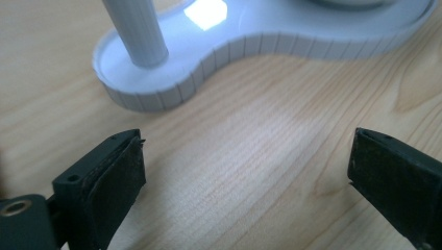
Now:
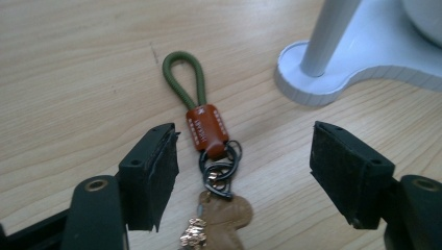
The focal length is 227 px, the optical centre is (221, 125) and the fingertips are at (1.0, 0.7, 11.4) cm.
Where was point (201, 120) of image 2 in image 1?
out of view
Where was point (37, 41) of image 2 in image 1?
out of view
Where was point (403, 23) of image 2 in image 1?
out of view
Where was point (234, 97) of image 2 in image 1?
[34, 120]
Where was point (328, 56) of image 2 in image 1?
[154, 32]
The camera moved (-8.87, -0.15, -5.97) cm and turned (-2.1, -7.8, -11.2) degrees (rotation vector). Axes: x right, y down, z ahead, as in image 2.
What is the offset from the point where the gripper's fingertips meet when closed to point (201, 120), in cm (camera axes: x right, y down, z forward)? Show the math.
Same point in image 1: out of view, so can't triangulate
Estimated depth ≈ 16.4 cm
Right of the camera = (x - centre x) × depth / focal length = (201 - 221) × 16.4 / 227 = -1.4 cm
Down from the camera = (y - centre y) × depth / focal length = (120 - 125) × 16.4 / 227 = -0.4 cm
From the fingertips = (right, down, depth) - fingertips = (-1.4, -0.4, 16.4) - (1.0, 0.7, 11.4) = (-2.4, -1.1, 5.0) cm
Between the fingers? no
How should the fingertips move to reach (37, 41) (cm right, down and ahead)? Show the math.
Same point in image 1: out of view, so can't triangulate
Estimated depth ≈ 22.2 cm
Right of the camera ≈ -18.2 cm
Down from the camera ≈ -8.3 cm
From the fingertips = (right, down, depth) - fingertips = (-18.2, -8.3, 22.2) - (1.0, 0.7, 11.4) = (-19.2, -9.0, 10.8) cm
Between the fingers? no
